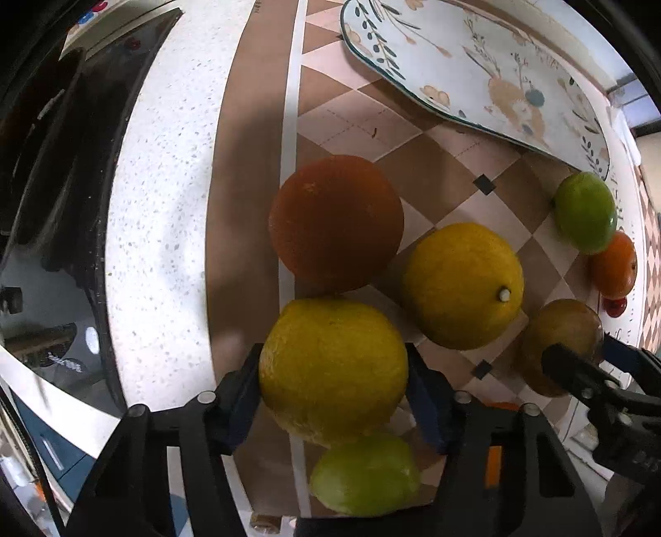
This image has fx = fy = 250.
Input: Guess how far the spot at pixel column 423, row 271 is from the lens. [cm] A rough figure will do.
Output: 10
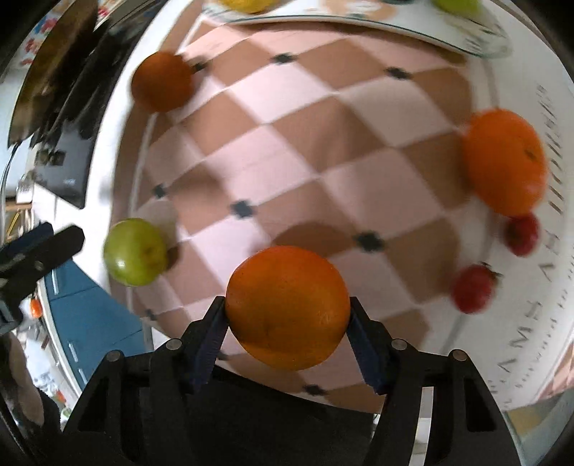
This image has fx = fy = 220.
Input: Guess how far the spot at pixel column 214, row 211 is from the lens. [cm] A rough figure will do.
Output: 17
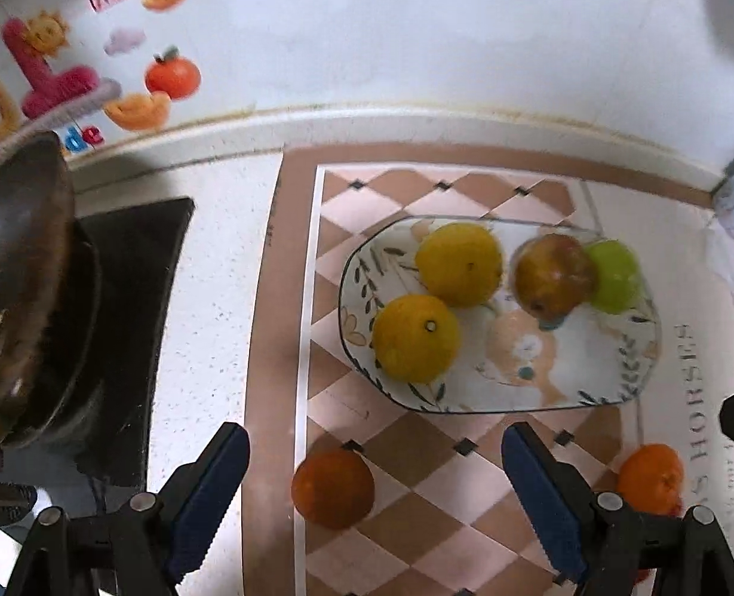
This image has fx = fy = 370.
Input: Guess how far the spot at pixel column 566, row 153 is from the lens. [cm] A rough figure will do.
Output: 36
